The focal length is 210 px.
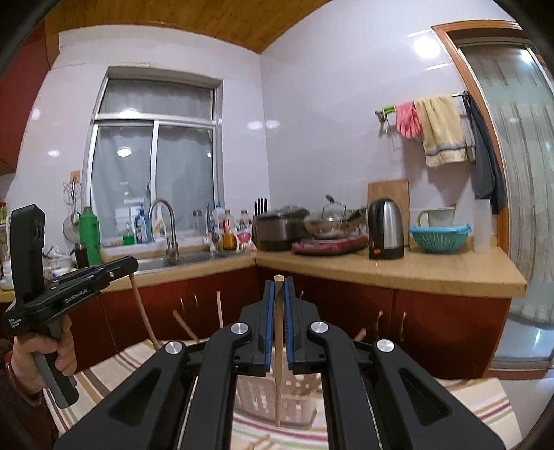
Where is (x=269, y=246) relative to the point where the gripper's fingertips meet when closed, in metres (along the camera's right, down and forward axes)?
(-0.051, 0.036, 1.069)

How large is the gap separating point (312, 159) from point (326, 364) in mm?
1527

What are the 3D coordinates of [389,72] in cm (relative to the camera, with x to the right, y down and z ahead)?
(66.9, -97.1, 86.6)

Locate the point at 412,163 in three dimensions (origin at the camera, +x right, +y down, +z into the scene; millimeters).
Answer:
(708, -371, 912)

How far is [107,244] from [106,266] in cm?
133.6

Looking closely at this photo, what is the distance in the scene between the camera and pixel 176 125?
1.44 meters

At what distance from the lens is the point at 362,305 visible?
624 mm

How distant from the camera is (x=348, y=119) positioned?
1.17 metres

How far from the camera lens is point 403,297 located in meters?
0.52

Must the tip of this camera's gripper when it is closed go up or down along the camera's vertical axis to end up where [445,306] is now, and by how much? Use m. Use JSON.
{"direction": "down", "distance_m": 0.159}

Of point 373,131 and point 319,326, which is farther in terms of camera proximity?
point 373,131

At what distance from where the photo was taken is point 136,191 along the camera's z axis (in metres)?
1.30

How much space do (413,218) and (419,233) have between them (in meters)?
0.16

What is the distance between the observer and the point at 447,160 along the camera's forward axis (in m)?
0.68

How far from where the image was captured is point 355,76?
105.0 centimetres

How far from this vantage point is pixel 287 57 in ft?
4.89

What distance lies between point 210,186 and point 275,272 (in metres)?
1.07

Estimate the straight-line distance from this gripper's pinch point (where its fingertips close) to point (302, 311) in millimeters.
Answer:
36

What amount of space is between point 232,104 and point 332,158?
1.06 meters

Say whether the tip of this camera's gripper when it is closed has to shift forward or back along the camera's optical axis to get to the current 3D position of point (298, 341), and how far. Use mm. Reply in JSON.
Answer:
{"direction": "back", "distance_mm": 53}

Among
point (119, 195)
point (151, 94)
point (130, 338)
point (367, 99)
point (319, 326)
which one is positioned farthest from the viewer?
point (151, 94)

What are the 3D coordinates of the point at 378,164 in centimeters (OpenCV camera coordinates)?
(57.3, -39.7, 107.4)

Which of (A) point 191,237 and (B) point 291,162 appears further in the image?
(B) point 291,162

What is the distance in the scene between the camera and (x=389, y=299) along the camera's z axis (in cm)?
54.7

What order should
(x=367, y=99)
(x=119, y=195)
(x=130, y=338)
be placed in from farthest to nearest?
1. (x=119, y=195)
2. (x=367, y=99)
3. (x=130, y=338)

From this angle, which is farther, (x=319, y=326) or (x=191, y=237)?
(x=191, y=237)

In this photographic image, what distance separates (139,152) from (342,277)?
63.78 inches
